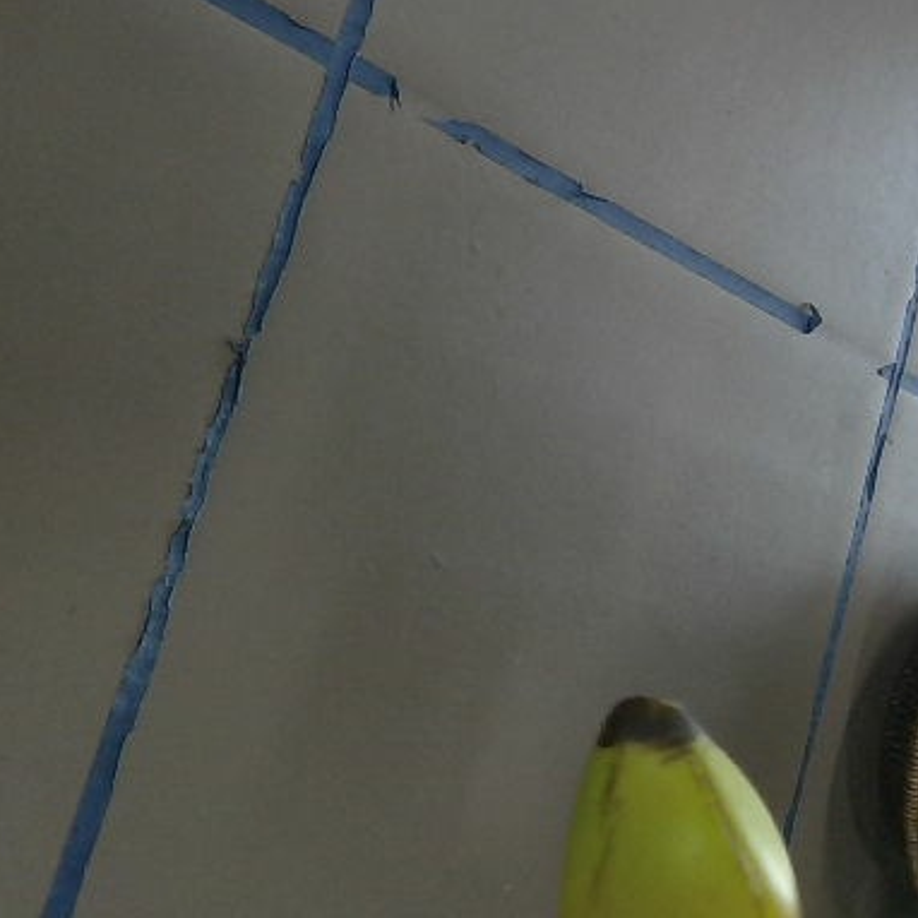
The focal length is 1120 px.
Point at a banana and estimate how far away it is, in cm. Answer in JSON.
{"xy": [674, 835], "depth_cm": 20.9}
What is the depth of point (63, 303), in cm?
34.2
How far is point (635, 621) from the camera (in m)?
0.519
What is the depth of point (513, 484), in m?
0.465
